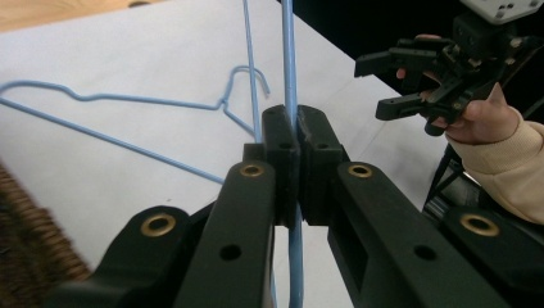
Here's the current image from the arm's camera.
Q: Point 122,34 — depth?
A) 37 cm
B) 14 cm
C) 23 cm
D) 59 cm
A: A)
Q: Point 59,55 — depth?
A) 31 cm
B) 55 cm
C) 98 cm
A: A)
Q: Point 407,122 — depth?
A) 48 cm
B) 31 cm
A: A)
